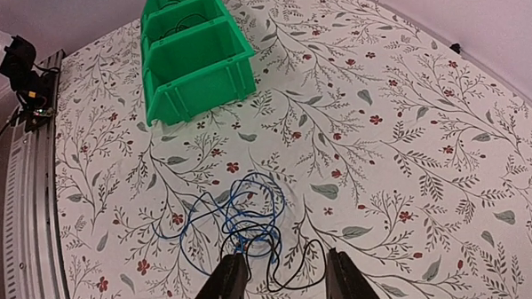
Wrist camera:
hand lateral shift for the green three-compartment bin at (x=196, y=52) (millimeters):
139 left
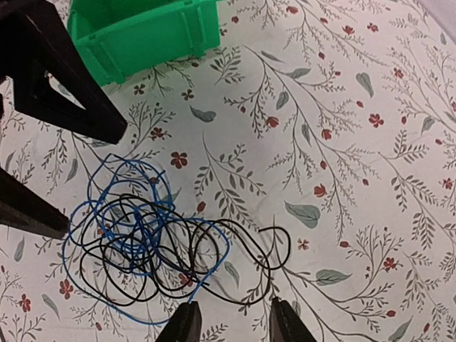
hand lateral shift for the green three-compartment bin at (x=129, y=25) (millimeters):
85 left
